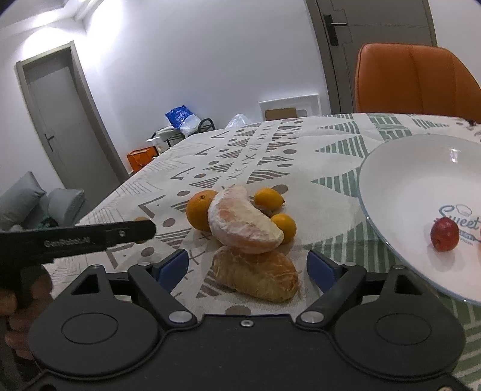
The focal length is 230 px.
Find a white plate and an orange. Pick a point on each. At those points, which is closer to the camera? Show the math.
White plate: pixel (415, 181), depth ≈ 17.7 cm
Orange: pixel (197, 205), depth ≈ 21.2 cm
Depths: 17.7 < 21.2
Answer: white plate
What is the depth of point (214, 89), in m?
1.704
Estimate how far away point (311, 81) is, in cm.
140.1
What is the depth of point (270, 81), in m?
1.512
